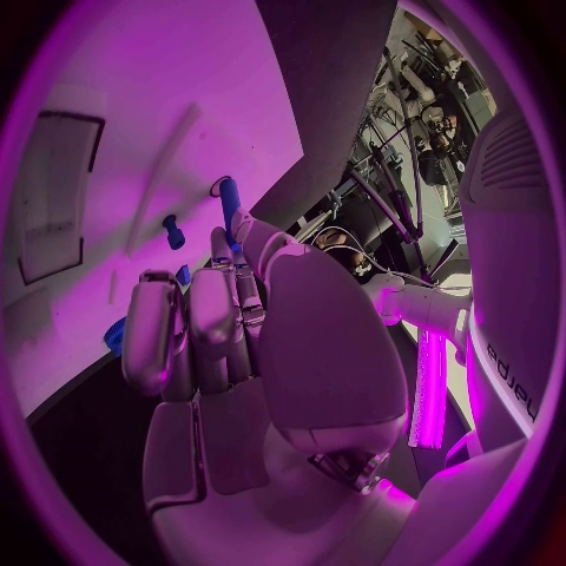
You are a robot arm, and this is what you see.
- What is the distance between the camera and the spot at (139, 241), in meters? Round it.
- Approximately 0.10 meters.
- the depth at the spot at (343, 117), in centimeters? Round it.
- The spot at (343, 117) sits about 16 centimeters away.
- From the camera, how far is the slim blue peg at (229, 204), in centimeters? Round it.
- That's 12 centimeters.
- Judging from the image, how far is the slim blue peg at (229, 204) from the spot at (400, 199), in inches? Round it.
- The distance is about 26 inches.
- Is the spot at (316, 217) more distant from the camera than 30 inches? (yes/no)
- yes
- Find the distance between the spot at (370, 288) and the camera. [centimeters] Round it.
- Approximately 41 centimeters.
